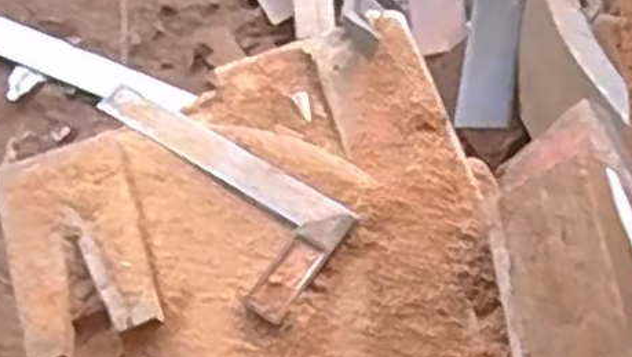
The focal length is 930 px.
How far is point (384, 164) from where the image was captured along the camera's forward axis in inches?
34.68

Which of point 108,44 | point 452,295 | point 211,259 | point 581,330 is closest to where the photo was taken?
point 581,330

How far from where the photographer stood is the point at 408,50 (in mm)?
950

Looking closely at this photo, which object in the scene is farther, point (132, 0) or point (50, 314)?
point (132, 0)

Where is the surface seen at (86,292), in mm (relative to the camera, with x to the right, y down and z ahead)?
(-204, 103, 874)

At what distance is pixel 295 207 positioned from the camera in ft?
2.829

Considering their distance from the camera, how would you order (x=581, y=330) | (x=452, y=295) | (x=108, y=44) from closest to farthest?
1. (x=581, y=330)
2. (x=452, y=295)
3. (x=108, y=44)

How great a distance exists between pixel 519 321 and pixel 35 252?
17.07 inches

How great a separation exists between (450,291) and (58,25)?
48.97 inches

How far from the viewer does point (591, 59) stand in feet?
4.146

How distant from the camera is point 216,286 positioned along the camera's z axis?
2.808ft

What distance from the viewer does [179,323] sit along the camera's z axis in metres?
0.849

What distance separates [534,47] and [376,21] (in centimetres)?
48.4

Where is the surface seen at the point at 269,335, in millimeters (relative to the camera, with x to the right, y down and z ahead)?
(-39, 137, 820)

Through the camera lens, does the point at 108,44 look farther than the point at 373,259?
Yes

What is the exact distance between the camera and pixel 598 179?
0.749 m

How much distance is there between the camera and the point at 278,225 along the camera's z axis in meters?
0.867

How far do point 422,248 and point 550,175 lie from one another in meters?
0.131

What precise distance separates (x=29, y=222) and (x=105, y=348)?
0.452 ft

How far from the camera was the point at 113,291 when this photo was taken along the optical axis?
848 millimetres

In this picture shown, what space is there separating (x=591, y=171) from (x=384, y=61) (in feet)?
0.880

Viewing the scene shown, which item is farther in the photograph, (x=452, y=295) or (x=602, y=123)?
(x=602, y=123)

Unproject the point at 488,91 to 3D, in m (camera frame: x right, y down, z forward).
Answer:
(0.267, -0.135, 1.425)
